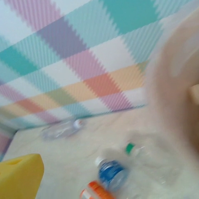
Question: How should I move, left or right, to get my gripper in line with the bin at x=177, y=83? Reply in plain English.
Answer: I'd say right.

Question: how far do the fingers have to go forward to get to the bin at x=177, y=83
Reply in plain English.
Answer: Roughly 0.151 metres ahead of the tips.

